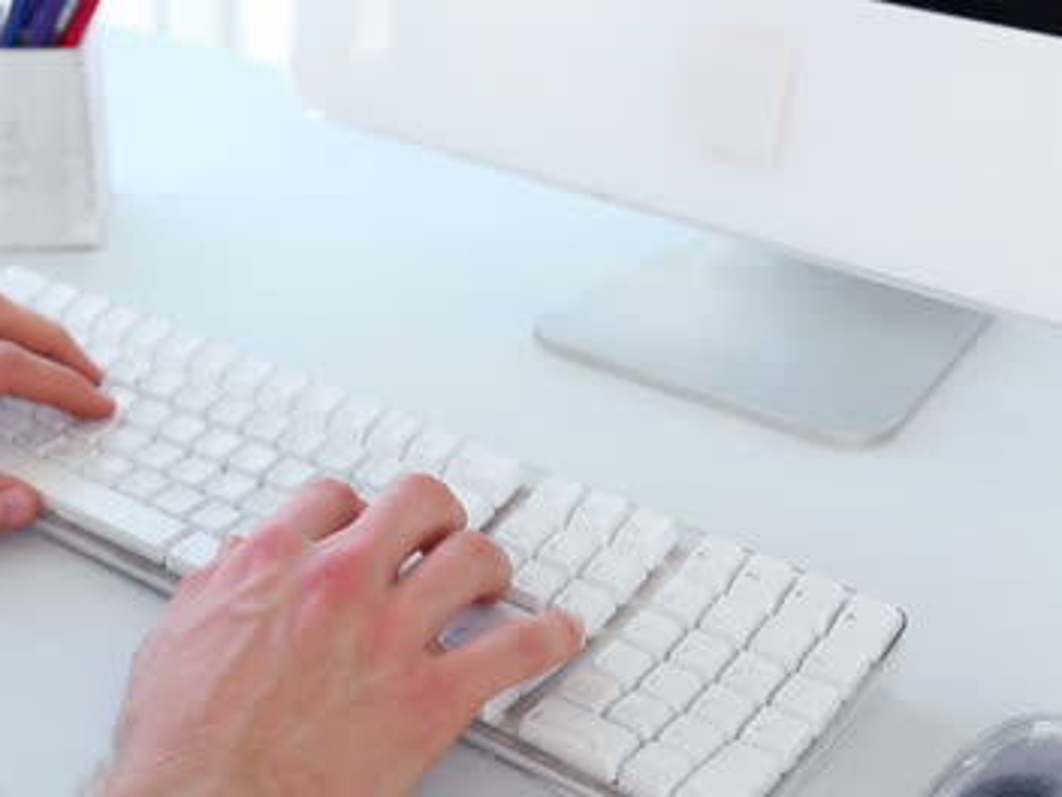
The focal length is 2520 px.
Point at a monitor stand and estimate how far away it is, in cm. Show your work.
Location: (767, 336)
Opposite edges: (544, 318), (954, 360)
Size in the image = sqrt((954 - 544)^2 + (360 - 318)^2) = 412 px
Real size ≈ 19.2 cm
Distance = focal length * real size / size in the image = 2520 * 19.2 / 412 = 117.4 cm
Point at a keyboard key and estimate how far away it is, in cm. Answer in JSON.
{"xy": [70, 496], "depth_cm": 101.5}
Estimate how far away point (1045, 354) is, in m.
1.183
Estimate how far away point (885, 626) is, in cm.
93.2
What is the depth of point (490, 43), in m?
1.160
